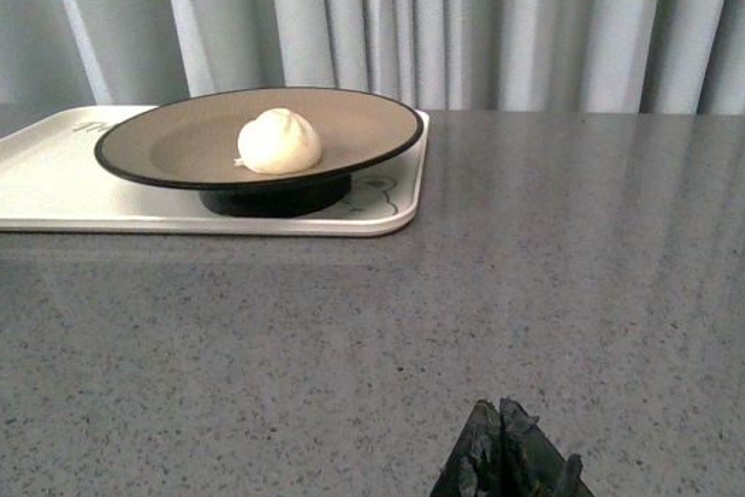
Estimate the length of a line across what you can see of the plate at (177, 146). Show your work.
Physical size ≈ 21.8 cm
Opposite edges: (95, 151), (421, 131)
Size in the image = sqrt((421 - 95)^2 + (151 - 131)^2) = 327 px
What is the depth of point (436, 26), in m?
0.588
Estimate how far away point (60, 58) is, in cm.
66.7
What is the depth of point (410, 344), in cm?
27.8
